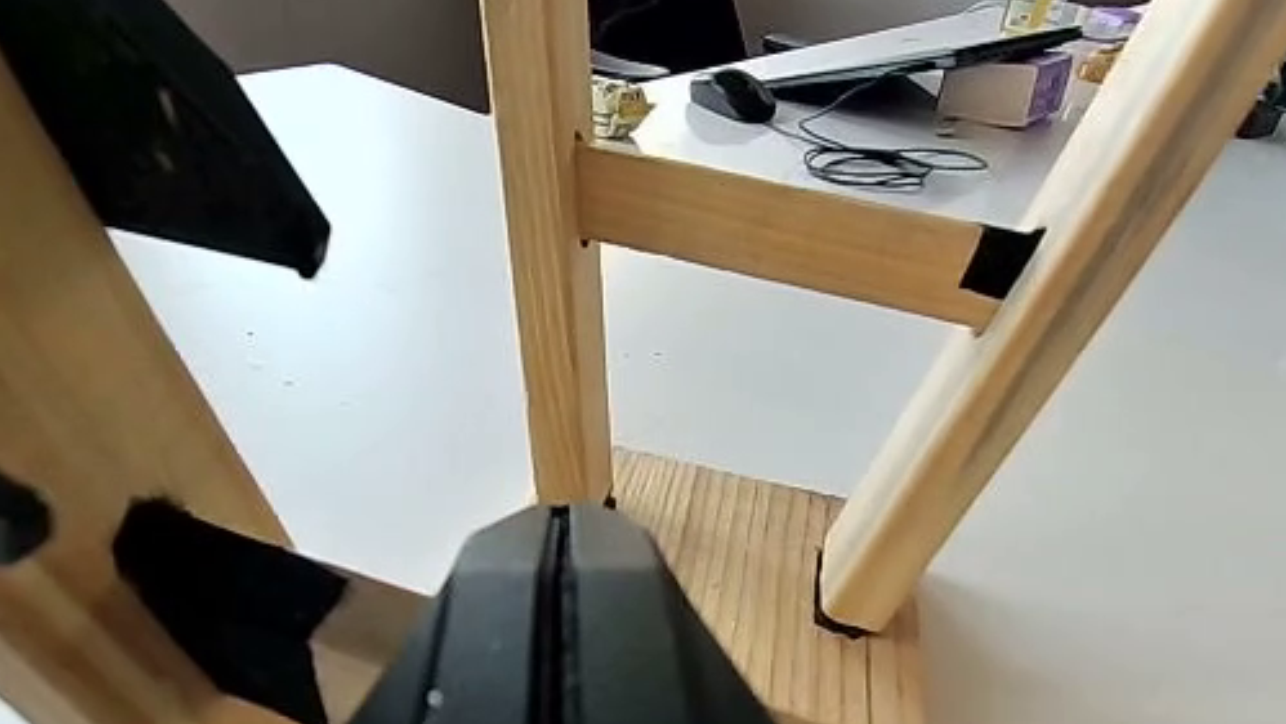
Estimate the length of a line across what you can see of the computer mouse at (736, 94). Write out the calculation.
Real size ≈ 9.2 cm
Edge pixels: (692, 80), (775, 107)
Size in the image = √((775 − 692)² + (107 − 80)²) = 87 px
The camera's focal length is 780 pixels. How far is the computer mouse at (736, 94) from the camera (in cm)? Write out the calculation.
Depth = focal length × real size ÷ size in the image = 780 × 9.2 ÷ 87 = 82.5 cm
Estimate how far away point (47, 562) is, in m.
0.10
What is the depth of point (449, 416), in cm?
35.7
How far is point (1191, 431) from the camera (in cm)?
38.7
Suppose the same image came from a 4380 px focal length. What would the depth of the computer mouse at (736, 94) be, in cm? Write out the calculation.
Depth = focal length × real size ÷ size in the image = 4380 × 9.2 ÷ 87 = 463.2 cm
